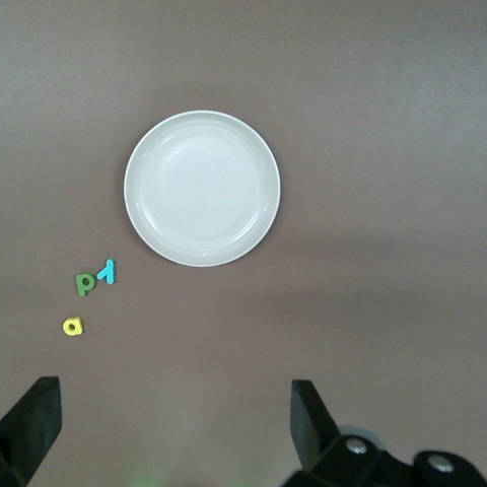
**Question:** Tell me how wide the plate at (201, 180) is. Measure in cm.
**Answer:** 19.7

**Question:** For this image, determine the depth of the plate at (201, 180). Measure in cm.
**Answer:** 51.5

